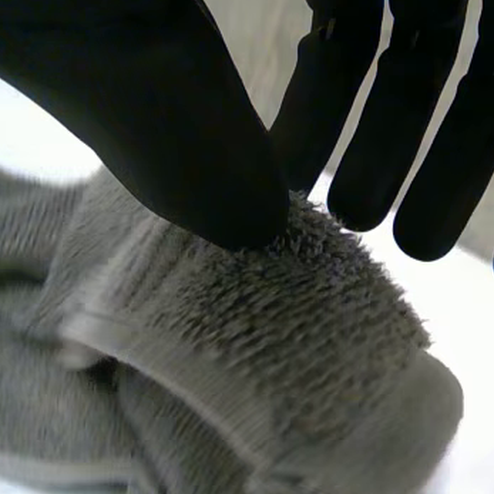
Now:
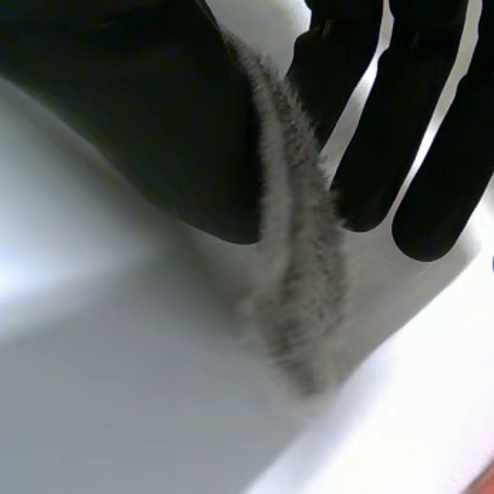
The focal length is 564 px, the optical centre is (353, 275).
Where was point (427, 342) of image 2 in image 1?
[491, 417]
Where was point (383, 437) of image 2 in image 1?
out of view
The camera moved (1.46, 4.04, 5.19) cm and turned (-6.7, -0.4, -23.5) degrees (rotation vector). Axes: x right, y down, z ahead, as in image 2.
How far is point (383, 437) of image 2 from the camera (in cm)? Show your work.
Match in image 1: out of view, so can't triangulate
Estimated depth ≈ 24.3 cm
